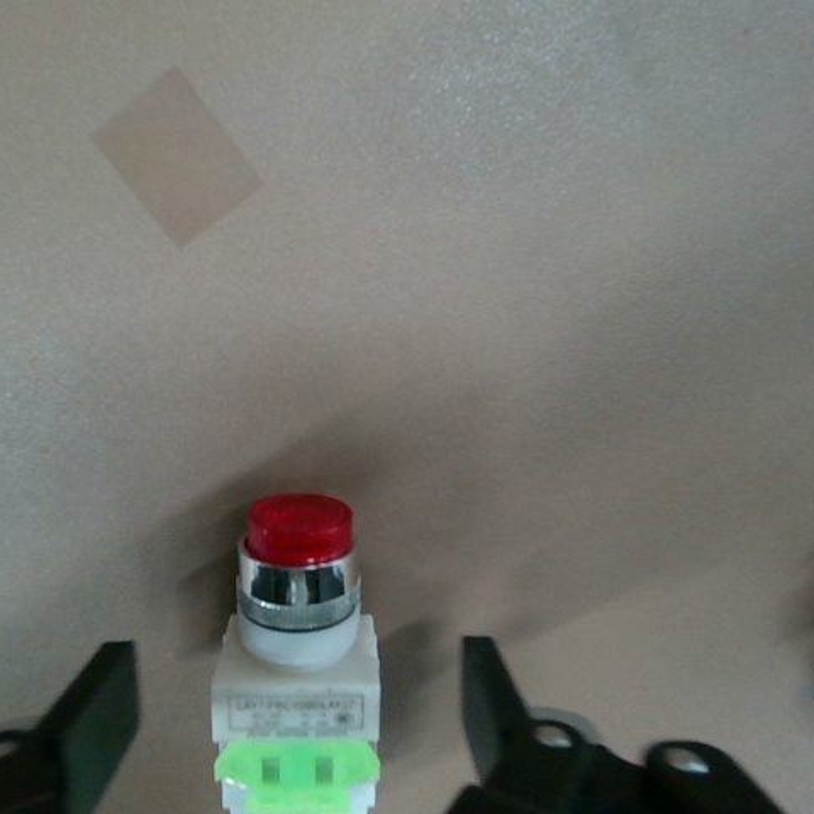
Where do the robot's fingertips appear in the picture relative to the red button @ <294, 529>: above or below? In the picture, the robot's fingertips are below the red button @ <294, 529>.
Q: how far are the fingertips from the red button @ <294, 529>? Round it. About 0.05 m from the red button @ <294, 529>.
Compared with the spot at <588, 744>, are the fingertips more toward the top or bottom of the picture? The fingertips are closer to the top edge than the spot at <588, 744>.
